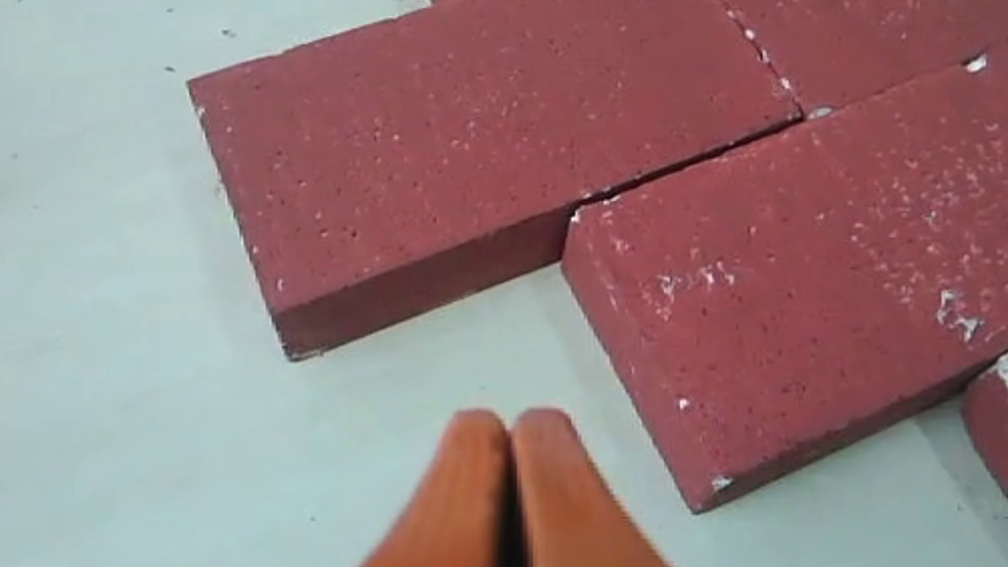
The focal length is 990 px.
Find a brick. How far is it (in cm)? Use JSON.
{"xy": [409, 159], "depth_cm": 40.9}
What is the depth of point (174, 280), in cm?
43.4
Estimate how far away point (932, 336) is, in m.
0.378
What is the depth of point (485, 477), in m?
0.097
